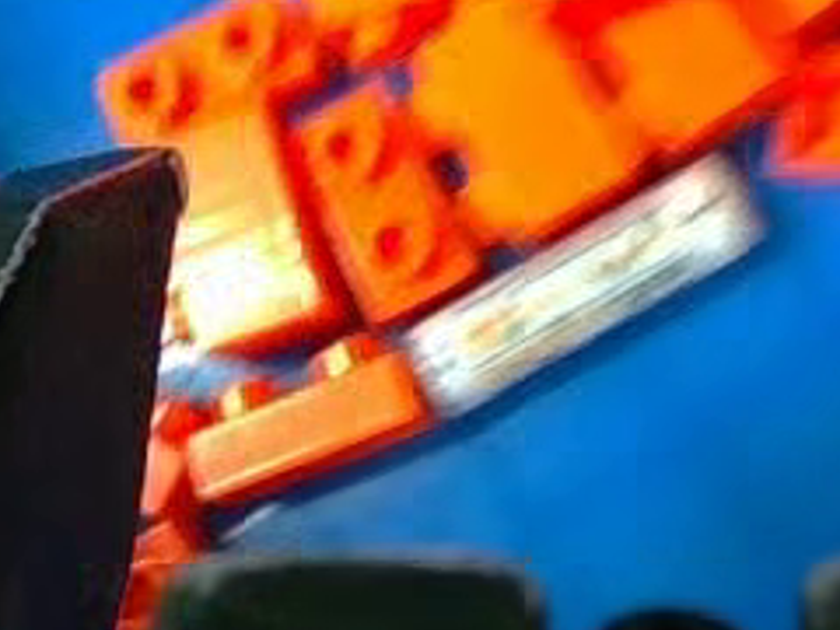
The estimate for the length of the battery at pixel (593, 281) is five centimetres.
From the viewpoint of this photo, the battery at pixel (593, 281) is seventeen centimetres away.
